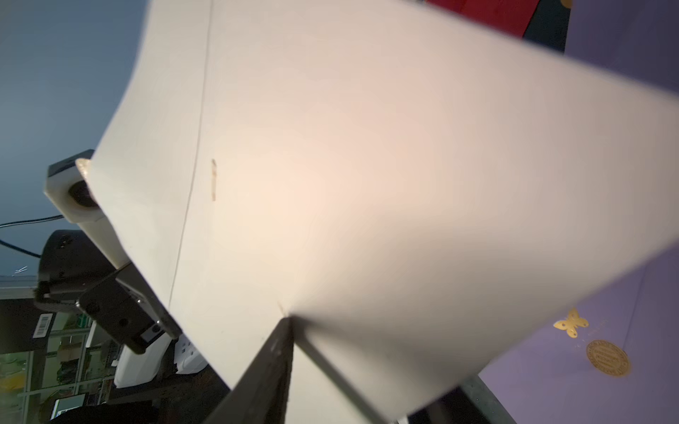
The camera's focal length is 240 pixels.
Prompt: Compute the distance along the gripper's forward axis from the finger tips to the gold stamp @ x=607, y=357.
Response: It's 6.7 centimetres.

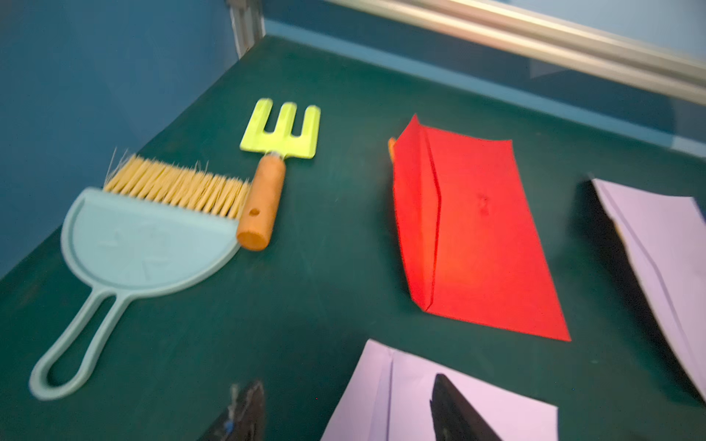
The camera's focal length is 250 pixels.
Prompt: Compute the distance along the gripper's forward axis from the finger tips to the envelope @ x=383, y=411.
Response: It's 2.2 centimetres.

